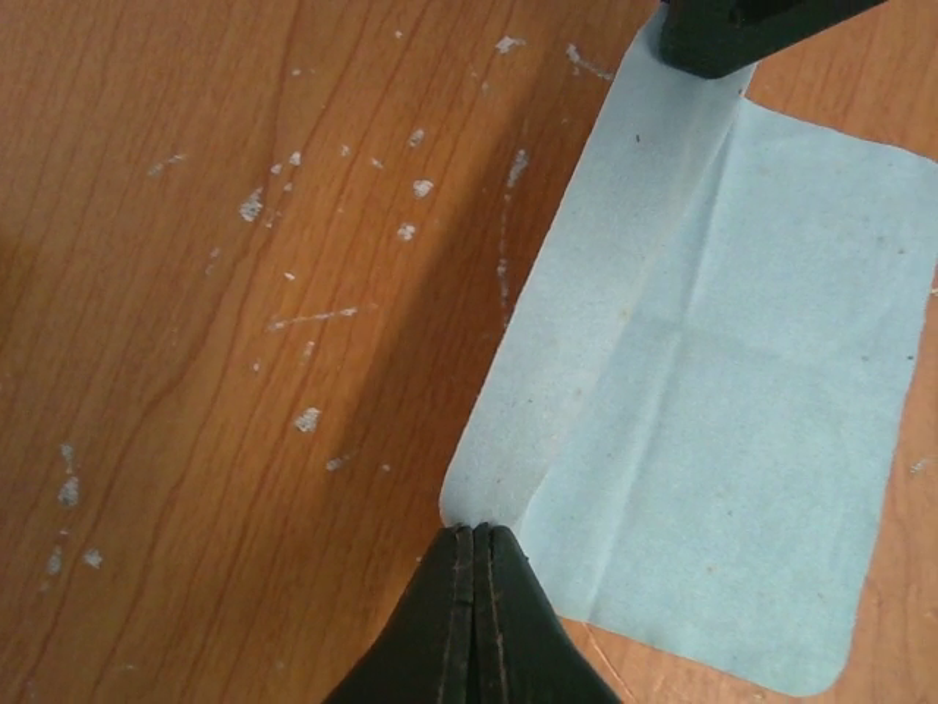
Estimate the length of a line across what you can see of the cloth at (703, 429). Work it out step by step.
True span ~ 13.6 cm
Opposite edges: (617, 633), (830, 129)
Apparent span = sqrt((830 - 617)**2 + (633 - 129)**2) = 547 px
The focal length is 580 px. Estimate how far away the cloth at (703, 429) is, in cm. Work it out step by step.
Depth = focal length * true span / apparent span = 580 * 13.6 / 547 = 14.4 cm
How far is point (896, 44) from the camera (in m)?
0.15
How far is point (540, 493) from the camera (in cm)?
13.3
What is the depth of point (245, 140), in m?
0.15
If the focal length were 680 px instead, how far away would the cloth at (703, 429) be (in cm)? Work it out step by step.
Depth = focal length * true span / apparent span = 680 * 13.6 / 547 = 16.9 cm
